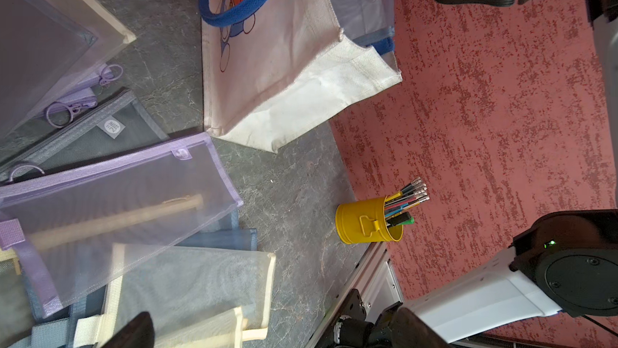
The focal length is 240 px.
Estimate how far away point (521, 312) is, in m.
0.259
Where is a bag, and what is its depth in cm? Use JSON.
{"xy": [287, 71], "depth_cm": 26.7}
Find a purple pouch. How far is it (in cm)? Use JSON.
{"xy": [69, 218], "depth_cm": 23.9}
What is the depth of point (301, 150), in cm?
53.1
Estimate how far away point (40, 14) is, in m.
0.230
